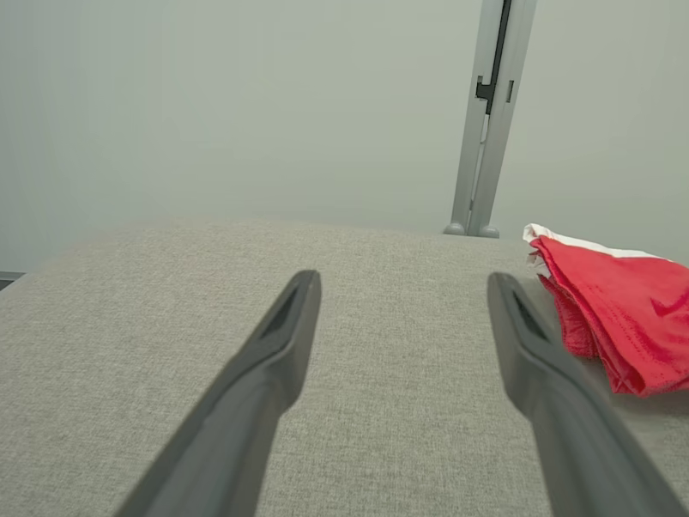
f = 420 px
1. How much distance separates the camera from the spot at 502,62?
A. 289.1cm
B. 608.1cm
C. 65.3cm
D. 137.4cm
C. 65.3cm
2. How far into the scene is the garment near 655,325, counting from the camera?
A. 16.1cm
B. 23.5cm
B. 23.5cm
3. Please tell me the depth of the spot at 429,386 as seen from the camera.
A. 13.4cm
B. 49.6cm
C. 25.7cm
C. 25.7cm
